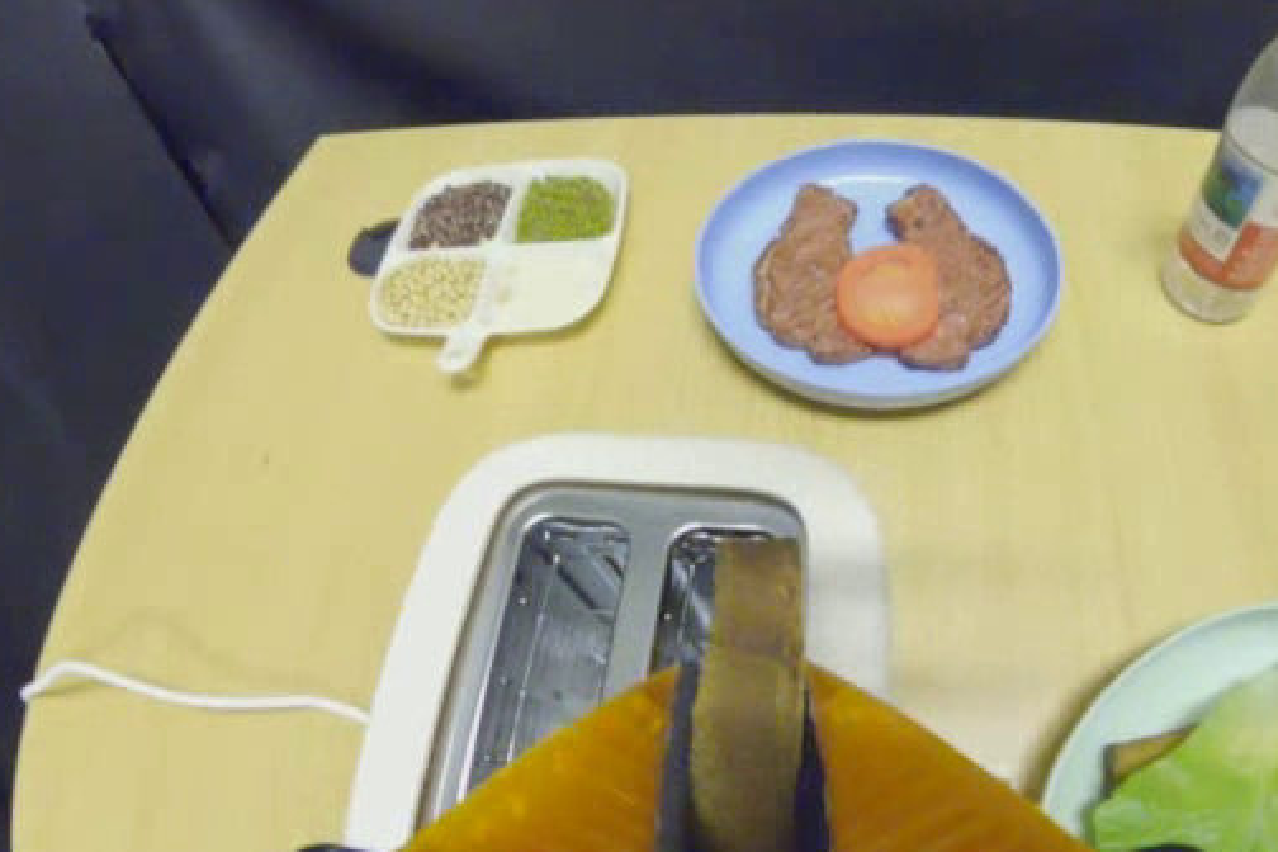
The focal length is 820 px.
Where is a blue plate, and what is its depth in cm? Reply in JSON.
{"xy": [865, 166], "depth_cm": 51.5}
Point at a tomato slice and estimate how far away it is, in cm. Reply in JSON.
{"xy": [888, 285], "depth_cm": 43.4}
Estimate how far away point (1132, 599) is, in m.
0.323
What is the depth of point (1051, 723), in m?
0.288
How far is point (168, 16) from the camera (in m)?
0.571
